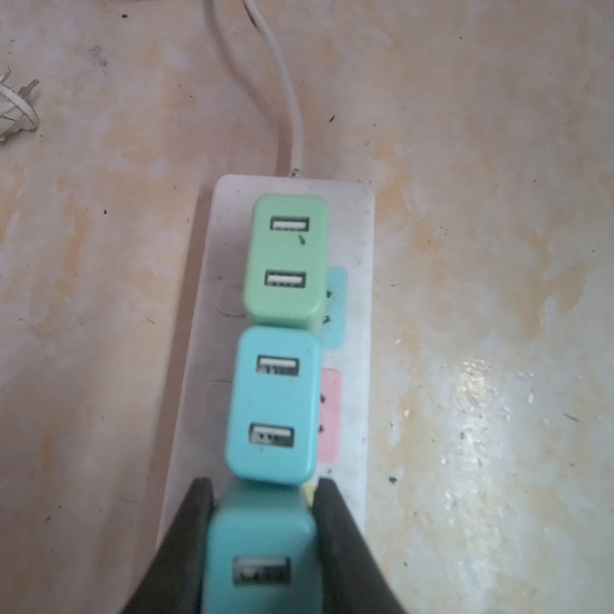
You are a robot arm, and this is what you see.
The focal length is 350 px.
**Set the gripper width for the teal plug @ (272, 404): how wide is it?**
2.5 cm

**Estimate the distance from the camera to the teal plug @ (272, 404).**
9.7 cm

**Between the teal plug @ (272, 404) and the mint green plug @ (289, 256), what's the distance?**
4.2 cm

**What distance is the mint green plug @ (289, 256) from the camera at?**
10.7 cm

